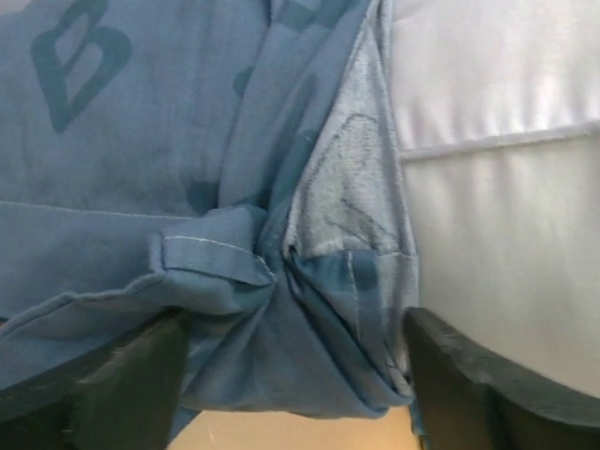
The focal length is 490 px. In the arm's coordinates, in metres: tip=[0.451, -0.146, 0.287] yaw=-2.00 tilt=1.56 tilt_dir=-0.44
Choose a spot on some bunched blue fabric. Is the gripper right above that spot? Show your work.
Bunched blue fabric: at (275, 318)
Spot straight below the gripper: (296, 315)
Error right in the picture: about -0.008 m
Error up in the picture: about -0.005 m
Picture right, in the arm's axes = (cos(yaw), sin(yaw)) = (cos(-2.00), sin(-2.00)) = (-0.416, -0.909)
Picture up, in the arm's axes = (-sin(yaw), cos(yaw)) = (0.909, -0.416)
Move = error right * picture right + error up * picture up = -0.008 * (-0.416, -0.909) + (-0.005) * (0.909, -0.416) = (-0.001, 0.009) m
Target = tip + move = (0.451, -0.146) + (-0.001, 0.009) = (0.450, -0.137) m
Length of the move = sqrt((-0.001)^2 + 0.009^2) = 0.009 m
Lined up (within 0.02 m)? 0.009 < 0.02, so yes
